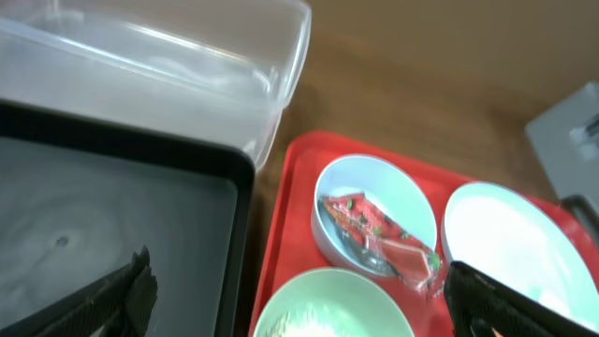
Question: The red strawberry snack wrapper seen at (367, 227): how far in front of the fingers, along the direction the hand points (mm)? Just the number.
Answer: 164

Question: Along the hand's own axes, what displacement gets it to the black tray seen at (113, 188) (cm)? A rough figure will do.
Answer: left by 16, down by 6 and forward by 16

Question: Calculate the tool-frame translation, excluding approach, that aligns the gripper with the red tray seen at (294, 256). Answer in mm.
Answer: left by 5 and down by 121

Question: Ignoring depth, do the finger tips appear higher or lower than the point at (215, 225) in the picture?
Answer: lower

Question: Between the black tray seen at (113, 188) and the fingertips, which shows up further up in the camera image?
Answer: the black tray seen at (113, 188)

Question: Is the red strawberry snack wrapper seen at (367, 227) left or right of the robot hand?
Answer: right

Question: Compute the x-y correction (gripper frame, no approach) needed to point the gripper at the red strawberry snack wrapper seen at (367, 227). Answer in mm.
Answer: right by 64 and down by 105

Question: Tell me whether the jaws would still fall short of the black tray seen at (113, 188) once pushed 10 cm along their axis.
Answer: yes

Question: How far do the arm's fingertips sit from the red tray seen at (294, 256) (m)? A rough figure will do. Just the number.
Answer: 0.19

